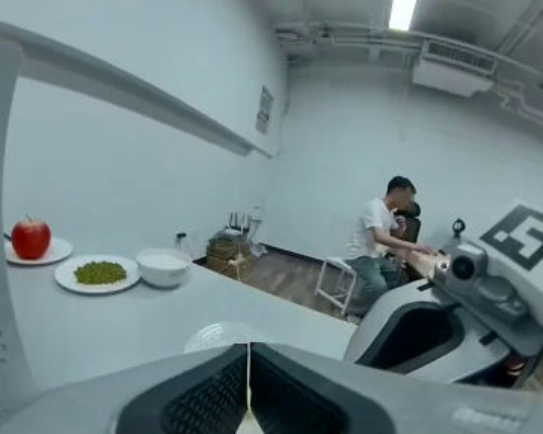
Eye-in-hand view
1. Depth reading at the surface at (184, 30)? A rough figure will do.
About 1.3 m.
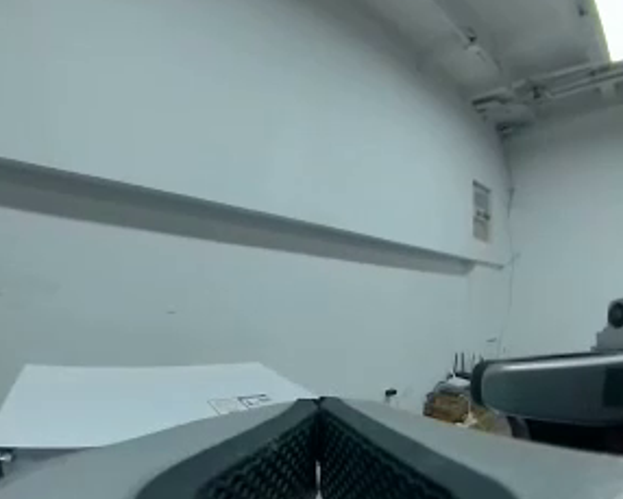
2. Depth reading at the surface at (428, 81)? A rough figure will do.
About 2.4 m.
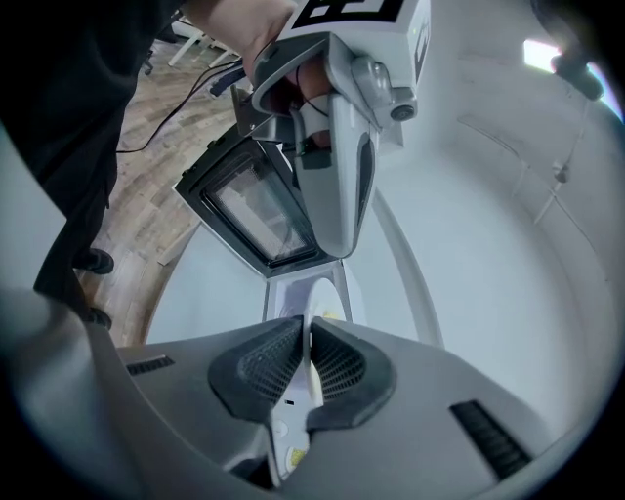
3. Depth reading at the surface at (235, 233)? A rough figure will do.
About 0.3 m.
